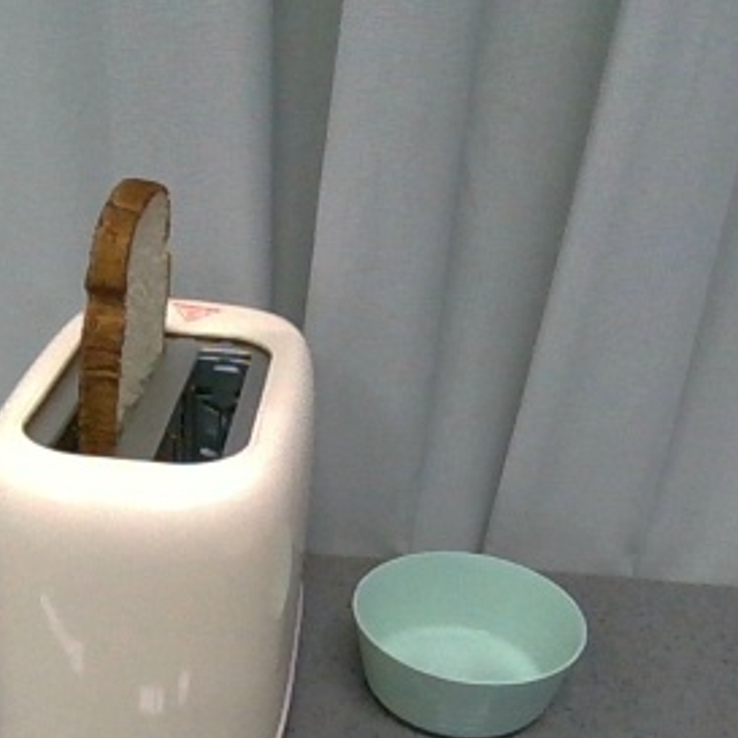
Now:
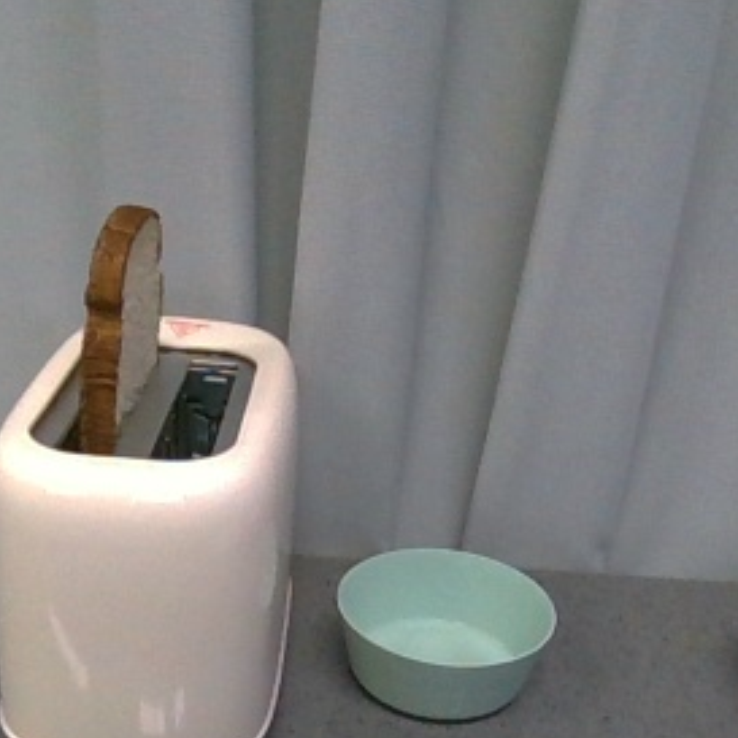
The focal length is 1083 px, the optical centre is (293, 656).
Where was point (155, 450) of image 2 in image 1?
[160, 448]
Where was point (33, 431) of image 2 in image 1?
[28, 426]
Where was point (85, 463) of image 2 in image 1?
[83, 465]
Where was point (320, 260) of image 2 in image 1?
[340, 241]
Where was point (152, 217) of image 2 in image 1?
[161, 192]
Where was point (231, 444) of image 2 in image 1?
[243, 444]
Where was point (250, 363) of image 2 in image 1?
[263, 352]
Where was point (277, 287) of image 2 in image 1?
[293, 271]
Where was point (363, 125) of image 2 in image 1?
[390, 95]
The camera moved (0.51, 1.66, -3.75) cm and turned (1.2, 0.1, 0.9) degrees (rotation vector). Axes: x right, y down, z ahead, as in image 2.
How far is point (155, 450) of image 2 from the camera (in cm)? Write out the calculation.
Match in image 1: (160, 448)
Lens distortion: small
Without the rotation = (160, 448) rotated by (-1.2, -0.1, -0.9) degrees = (156, 474)
Disparity in y = 474 - 450 = 24 px
Pixels from centre = 474 - 656 = -182 px
Depth = (focal length * move down - pixels from centre * move ahead) / disparity = (1083 * 1.66 - (-182) * (-3.75)) / 24 = (1797.78 - 682.5) / 24 = 1115.28 / 24 = 46.5 cm
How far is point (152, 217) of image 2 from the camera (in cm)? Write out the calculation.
Match in image 1: (161, 192)
Lens distortion: small
Without the rotation = (161, 192) rotated by (-1.2, -0.1, -0.9) degrees = (153, 221)
Disparity in y = 221 - 217 = 4 px, too small to triangulate
Depth ~ 47.0 cm
